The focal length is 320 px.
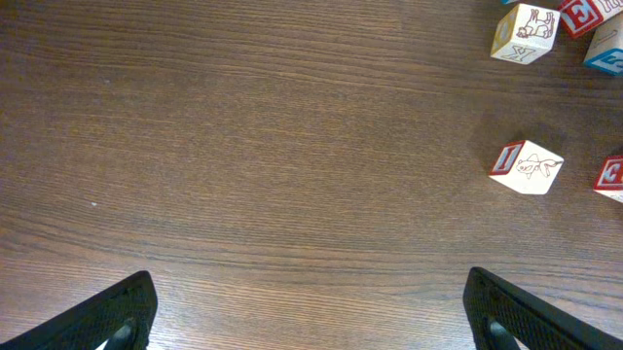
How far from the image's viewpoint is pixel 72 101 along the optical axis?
27.7 cm

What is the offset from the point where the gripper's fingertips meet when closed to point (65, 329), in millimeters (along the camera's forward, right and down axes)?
(-33, -48, -3)

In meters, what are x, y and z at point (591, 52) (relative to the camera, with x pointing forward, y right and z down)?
(0.254, 0.225, -0.101)

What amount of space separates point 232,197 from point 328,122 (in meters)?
0.10

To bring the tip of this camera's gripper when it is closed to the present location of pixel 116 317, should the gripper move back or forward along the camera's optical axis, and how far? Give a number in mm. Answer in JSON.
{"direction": "back", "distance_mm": 19}

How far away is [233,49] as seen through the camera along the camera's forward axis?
0.897 feet

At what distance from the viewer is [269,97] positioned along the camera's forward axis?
27.0cm

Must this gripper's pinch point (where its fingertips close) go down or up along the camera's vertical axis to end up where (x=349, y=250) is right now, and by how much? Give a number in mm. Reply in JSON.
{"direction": "down", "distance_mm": 28}

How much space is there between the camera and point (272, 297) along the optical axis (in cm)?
26.1

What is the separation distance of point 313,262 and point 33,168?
25.9 cm

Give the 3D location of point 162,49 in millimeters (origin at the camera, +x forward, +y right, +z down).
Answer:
(276, -133, -112)

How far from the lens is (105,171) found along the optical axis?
0.27 meters

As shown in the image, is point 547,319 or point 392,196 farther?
point 392,196

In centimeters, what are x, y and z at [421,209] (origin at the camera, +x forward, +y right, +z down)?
(26.0, 8.9, 2.8)

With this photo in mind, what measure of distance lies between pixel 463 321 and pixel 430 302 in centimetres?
3.0

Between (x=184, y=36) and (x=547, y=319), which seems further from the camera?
(x=184, y=36)

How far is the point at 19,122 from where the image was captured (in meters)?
0.28

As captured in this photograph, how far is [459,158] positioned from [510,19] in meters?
0.11

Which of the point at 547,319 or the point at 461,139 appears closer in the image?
the point at 547,319

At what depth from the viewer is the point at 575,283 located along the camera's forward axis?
0.827ft

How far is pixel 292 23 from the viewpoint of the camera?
272mm

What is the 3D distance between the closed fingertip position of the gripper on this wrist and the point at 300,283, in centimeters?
17.5

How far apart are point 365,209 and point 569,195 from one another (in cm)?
16.7

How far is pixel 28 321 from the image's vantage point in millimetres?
268

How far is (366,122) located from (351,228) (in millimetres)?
90
